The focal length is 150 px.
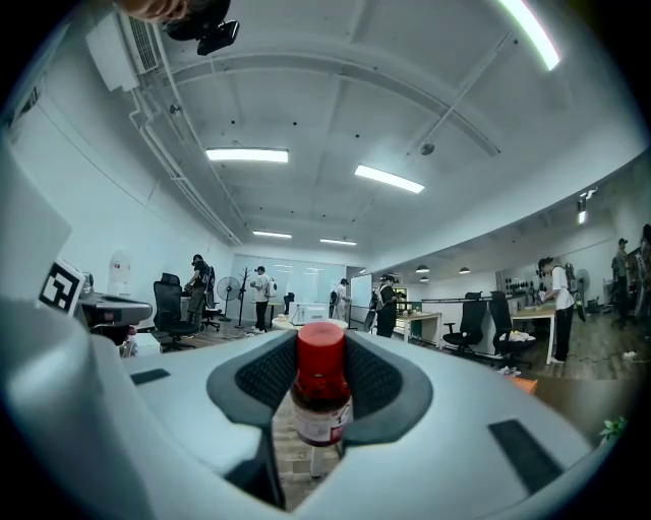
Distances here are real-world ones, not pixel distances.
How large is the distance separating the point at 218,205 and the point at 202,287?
2.443 meters

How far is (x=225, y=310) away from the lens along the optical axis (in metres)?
4.290

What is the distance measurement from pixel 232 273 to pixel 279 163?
413.5cm

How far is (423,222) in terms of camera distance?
3519 mm

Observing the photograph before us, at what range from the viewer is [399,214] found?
4422 millimetres

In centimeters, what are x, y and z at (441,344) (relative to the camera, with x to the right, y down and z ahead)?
(244.6, 181.3, 245.1)

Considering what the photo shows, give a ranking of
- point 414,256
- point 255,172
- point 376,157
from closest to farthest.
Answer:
1. point 376,157
2. point 255,172
3. point 414,256

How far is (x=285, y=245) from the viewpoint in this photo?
18.879 feet

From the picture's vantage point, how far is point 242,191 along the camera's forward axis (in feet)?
12.532

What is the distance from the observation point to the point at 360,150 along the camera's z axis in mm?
2479

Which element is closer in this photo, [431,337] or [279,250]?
[431,337]

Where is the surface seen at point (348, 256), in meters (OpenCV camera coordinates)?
(1.012, -0.026, 6.131)

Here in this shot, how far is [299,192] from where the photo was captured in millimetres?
3846

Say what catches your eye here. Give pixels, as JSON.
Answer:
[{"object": "small bottle", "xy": [322, 391]}]

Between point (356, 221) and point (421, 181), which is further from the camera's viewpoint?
point (356, 221)

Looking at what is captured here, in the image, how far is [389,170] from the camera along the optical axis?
2828 mm

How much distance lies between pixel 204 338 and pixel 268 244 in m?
3.862

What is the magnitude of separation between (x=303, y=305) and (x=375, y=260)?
15.688 feet
